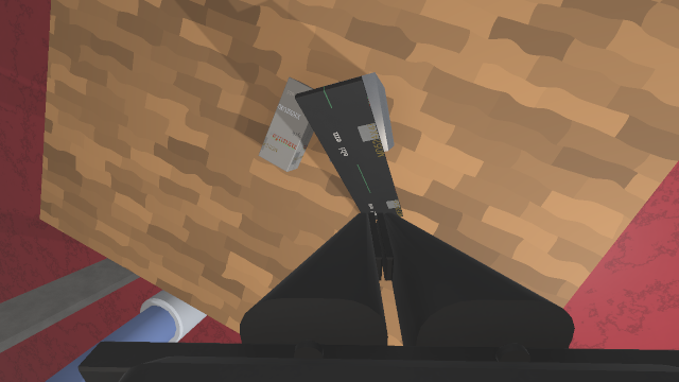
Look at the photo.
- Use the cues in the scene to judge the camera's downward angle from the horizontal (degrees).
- Approximately 71°.
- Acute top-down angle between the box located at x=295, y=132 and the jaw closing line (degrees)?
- Approximately 63°.
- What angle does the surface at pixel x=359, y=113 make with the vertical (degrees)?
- Approximately 43°.
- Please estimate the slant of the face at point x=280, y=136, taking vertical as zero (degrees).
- Approximately 90°.
